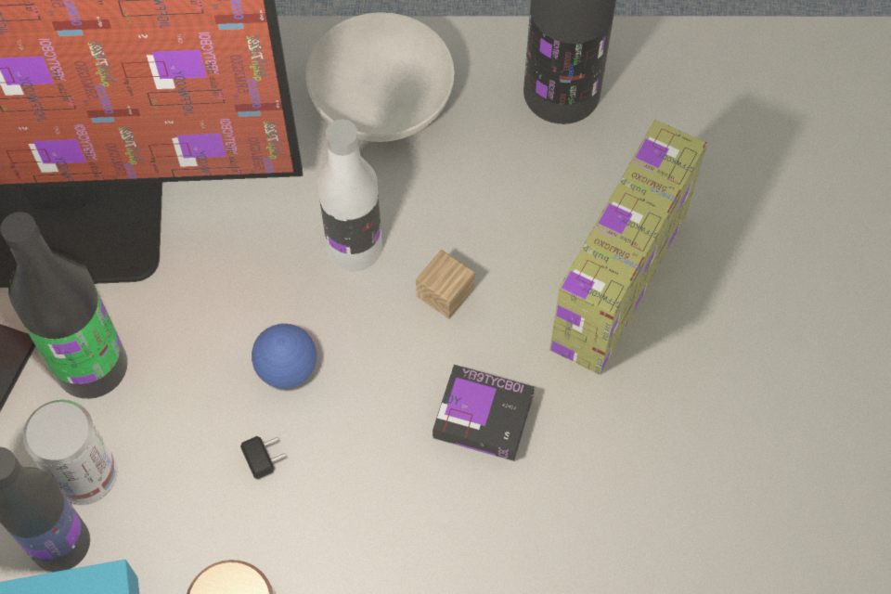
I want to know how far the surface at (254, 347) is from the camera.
around 1.53m
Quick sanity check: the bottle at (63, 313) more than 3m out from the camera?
no
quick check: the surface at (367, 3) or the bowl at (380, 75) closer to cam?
the bowl at (380, 75)
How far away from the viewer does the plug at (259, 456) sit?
around 1.51m
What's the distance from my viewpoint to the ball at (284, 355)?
around 1.51m
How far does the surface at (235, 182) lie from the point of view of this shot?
around 1.67m
